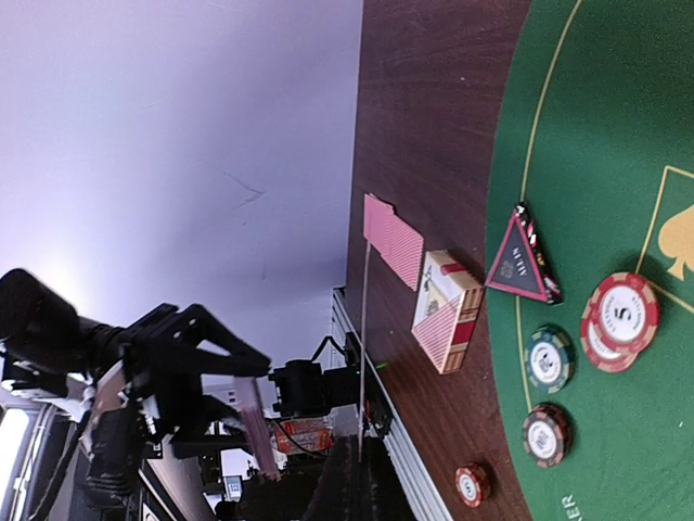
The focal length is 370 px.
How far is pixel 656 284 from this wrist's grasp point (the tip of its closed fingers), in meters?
0.152

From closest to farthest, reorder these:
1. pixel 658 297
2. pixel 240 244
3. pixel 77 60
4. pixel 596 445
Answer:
pixel 658 297 → pixel 596 445 → pixel 77 60 → pixel 240 244

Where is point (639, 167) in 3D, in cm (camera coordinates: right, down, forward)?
(13.7, -4.3, 13.5)

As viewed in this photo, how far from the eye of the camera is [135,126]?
486mm

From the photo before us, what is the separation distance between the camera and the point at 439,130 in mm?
314

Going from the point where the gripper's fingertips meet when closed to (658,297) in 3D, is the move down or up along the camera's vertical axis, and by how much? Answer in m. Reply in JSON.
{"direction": "up", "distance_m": 0.036}

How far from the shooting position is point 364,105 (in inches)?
19.23

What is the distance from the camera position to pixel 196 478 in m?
4.392

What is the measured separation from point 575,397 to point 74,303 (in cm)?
79.5

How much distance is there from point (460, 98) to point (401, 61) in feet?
0.418

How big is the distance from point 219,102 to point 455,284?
453 mm

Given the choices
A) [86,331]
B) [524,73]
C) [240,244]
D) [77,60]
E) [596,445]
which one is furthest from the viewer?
[240,244]

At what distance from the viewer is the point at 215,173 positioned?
56.6 cm

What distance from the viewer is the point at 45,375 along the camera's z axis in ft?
0.752

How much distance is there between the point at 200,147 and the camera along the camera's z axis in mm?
537

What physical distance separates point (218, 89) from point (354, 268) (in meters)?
0.361

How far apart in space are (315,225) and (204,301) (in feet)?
0.860

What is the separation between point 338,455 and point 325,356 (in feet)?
2.429

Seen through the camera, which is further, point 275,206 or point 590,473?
point 275,206

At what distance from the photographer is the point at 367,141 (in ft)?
1.626

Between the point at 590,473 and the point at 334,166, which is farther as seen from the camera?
the point at 334,166

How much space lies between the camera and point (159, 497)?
4.116m

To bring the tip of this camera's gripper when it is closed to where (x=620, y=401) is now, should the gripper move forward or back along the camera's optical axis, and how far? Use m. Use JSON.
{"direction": "forward", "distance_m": 0.058}

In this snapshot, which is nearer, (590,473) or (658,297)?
(658,297)

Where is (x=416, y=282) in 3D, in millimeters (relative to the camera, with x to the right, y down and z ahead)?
(69, 26, 389)

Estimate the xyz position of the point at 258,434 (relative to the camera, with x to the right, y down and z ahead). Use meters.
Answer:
(-0.054, 0.102, 0.192)

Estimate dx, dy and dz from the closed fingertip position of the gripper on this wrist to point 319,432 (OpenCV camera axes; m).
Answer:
(-0.088, 0.401, 0.796)
